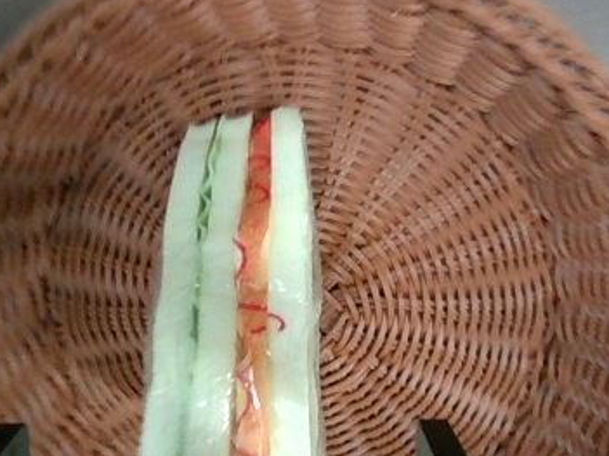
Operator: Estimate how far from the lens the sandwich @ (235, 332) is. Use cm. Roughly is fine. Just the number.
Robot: 21
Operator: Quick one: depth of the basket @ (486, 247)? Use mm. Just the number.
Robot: 281
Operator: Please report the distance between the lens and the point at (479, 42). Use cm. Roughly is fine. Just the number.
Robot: 23
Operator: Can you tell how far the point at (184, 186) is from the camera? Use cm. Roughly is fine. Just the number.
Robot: 24
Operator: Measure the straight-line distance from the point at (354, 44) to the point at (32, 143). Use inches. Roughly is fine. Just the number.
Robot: 5
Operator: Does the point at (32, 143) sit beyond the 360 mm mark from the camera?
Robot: no
